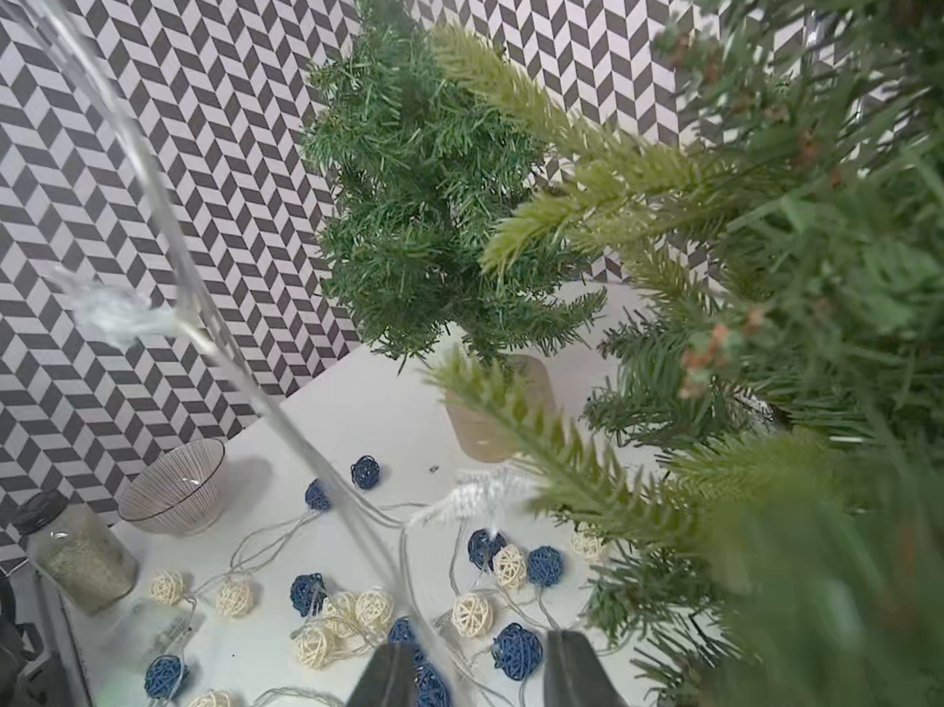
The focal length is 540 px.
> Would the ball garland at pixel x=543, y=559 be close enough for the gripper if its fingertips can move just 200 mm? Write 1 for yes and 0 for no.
0
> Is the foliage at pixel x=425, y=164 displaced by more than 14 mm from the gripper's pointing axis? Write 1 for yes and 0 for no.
1
